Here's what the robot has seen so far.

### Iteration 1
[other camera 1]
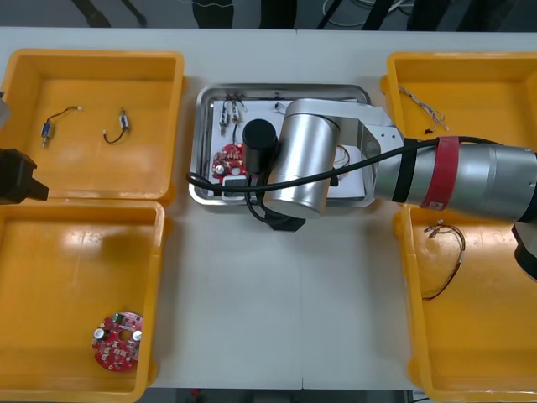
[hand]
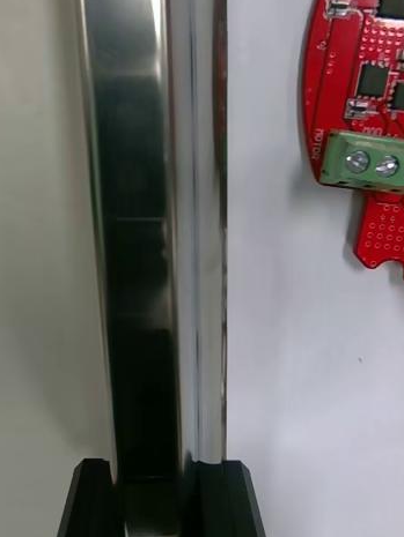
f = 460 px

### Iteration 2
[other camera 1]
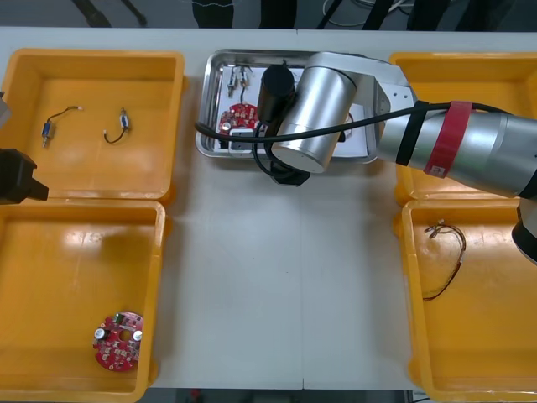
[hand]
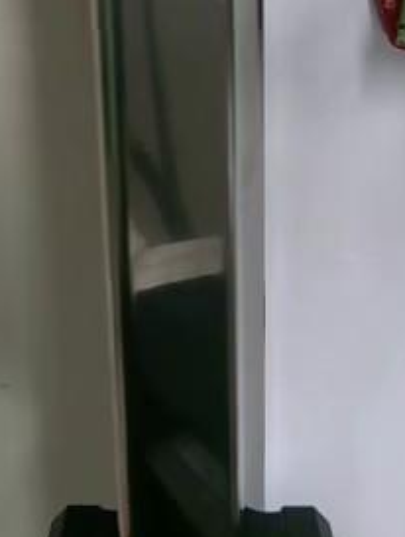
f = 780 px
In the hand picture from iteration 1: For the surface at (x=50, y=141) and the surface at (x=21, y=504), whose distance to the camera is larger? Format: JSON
{"value": "surface at (x=21, y=504)"}

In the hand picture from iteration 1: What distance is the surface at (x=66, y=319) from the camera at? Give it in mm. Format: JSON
{"value_mm": 98}

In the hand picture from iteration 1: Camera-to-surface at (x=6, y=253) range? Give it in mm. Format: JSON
{"value_mm": 91}

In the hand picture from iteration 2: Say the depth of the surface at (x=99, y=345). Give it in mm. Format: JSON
{"value_mm": 125}

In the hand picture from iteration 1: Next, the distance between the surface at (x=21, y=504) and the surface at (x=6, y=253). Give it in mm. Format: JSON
{"value_mm": 65}

